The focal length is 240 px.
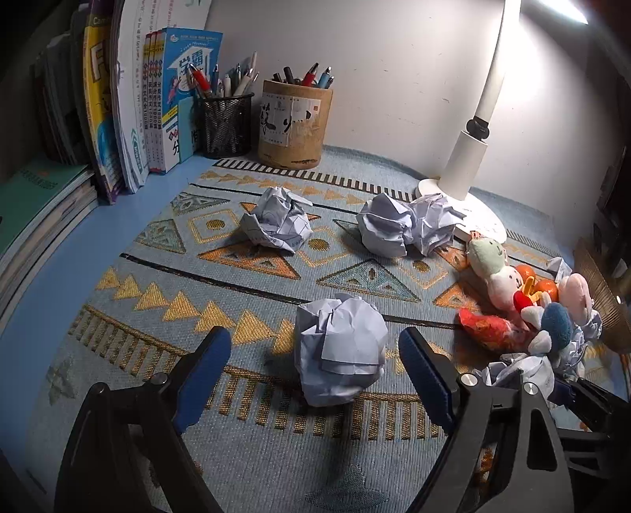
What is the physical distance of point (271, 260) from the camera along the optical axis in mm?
196

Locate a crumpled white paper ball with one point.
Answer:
[341, 351]

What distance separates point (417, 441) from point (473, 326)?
91 mm

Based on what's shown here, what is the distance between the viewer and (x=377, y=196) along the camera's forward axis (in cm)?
20.6

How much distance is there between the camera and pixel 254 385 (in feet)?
0.407

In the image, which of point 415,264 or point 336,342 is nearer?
point 336,342

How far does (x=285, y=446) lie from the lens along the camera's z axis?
0.101 metres

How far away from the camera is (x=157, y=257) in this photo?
178 millimetres

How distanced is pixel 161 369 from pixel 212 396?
0.124ft

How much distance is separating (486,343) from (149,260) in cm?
27.8

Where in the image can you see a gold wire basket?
[600,288]

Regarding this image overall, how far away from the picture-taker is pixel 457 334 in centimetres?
16.6

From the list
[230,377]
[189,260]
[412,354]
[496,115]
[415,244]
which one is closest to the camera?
[412,354]

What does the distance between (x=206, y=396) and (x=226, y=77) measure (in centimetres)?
41.9

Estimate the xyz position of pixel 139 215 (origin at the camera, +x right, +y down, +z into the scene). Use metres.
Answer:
(-0.191, -0.053, 0.214)

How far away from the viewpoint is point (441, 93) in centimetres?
27.3

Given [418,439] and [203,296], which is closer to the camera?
[418,439]

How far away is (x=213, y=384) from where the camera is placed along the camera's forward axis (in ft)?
0.283

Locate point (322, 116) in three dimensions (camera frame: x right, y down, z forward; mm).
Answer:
(12, -193, 278)
